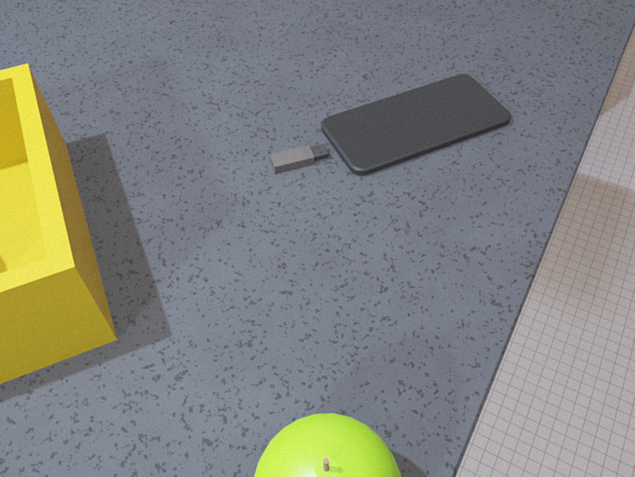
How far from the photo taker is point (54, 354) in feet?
1.13

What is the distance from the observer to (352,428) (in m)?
0.26

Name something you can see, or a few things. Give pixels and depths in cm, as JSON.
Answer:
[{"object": "plug", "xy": [298, 157], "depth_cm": 44.5}]

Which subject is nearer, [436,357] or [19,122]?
[436,357]

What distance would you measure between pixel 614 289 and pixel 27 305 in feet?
4.64

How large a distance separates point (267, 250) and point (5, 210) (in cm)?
19.8

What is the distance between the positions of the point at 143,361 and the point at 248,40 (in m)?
0.34

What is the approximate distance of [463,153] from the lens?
45.6cm

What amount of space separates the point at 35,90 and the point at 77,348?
0.18 m

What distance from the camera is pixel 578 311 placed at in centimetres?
138.0

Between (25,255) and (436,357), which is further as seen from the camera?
(25,255)

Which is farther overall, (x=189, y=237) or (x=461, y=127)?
(x=461, y=127)

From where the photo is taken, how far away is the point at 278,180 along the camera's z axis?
1.450ft

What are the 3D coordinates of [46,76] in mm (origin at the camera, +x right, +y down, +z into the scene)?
(-248, -148, 536)

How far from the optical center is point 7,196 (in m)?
0.43

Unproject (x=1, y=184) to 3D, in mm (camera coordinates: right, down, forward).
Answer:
(-239, -41, 444)

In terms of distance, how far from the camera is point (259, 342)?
13.98 inches

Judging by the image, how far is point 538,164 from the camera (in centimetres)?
44.5
